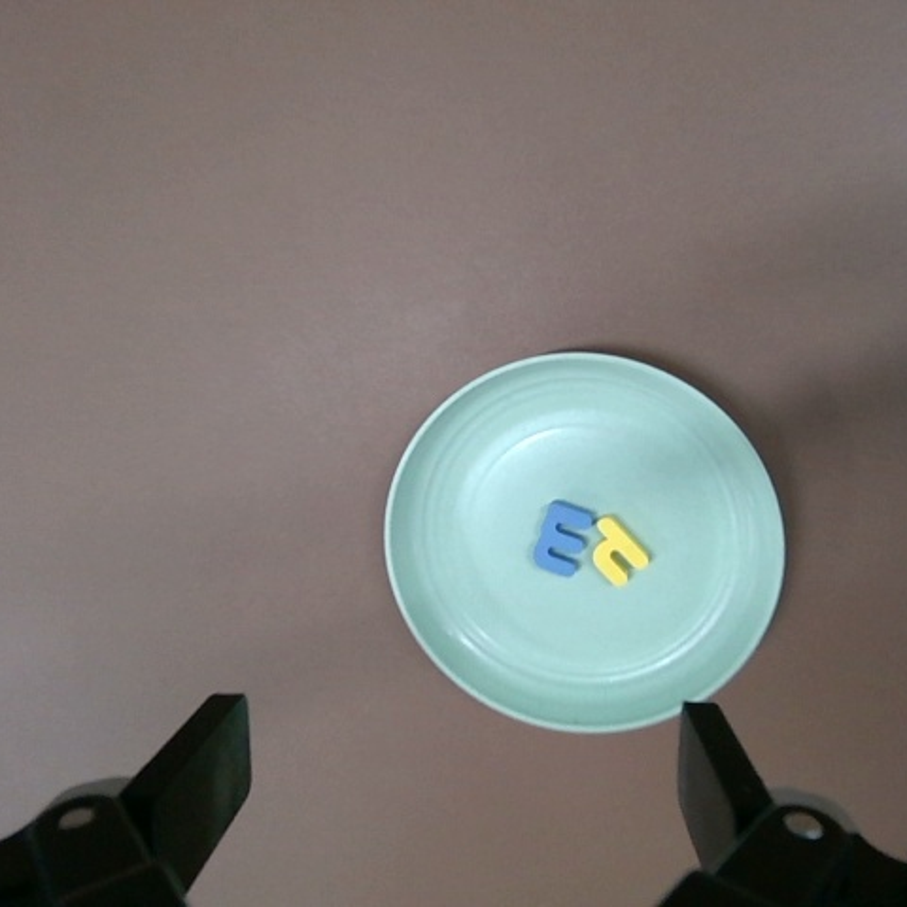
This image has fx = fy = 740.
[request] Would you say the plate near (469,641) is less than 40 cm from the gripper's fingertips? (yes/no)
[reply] yes
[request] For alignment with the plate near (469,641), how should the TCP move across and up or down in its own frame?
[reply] 1.3 cm to the left / 5.7 cm down
